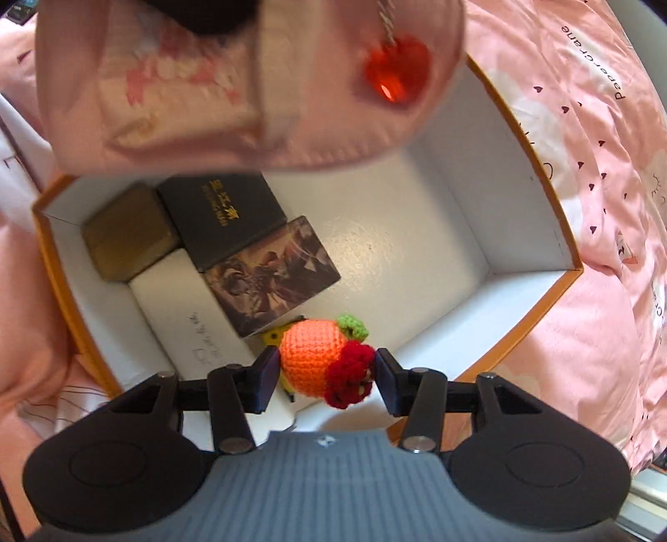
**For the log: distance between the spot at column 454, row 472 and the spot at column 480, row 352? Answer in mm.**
Roughly 152 mm.

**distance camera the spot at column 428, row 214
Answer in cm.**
The camera is 26.2 cm from the spot at column 428, row 214.

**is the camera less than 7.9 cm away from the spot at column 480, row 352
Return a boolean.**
False

